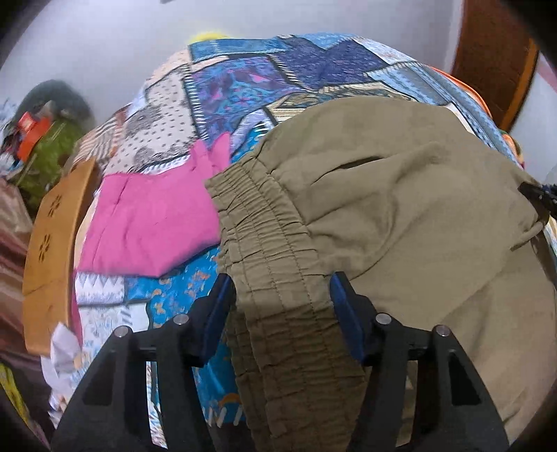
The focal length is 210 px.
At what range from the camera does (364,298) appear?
0.080 metres

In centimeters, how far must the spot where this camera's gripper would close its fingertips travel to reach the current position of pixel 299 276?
3.3

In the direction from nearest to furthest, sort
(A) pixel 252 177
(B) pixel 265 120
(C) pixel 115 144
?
(A) pixel 252 177 < (B) pixel 265 120 < (C) pixel 115 144

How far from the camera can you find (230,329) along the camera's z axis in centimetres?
9.9

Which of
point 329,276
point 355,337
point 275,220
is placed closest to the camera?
point 355,337

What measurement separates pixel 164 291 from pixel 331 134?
233mm

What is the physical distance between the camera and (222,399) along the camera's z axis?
0.088m

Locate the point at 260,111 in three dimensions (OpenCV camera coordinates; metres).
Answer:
(-0.022, -0.134, 0.230)

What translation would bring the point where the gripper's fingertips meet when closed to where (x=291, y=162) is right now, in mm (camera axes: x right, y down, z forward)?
(8, -77, 13)

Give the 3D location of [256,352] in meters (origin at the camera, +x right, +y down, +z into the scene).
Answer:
(-0.011, 0.060, 0.085)

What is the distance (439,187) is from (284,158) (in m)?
0.108

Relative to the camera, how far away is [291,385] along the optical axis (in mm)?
74

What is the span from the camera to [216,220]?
0.578ft

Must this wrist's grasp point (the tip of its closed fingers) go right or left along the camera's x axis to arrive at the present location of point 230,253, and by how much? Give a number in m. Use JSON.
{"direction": "left", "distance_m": 0.028}

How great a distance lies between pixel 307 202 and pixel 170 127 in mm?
348

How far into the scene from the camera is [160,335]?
0.196ft

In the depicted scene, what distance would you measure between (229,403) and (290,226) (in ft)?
0.362

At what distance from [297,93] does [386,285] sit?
0.242 m

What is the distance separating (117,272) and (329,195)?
25.8cm

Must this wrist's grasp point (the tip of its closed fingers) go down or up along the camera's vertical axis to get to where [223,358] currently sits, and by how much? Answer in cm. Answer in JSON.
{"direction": "down", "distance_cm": 4.3}

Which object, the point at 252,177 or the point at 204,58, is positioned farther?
the point at 204,58

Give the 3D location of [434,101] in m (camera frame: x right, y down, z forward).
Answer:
(0.266, -0.211, 0.249)

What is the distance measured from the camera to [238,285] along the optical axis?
0.350ft

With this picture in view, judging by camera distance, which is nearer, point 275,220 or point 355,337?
point 355,337

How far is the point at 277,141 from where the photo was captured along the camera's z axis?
159 mm

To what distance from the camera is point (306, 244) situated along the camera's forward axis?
0.109 m
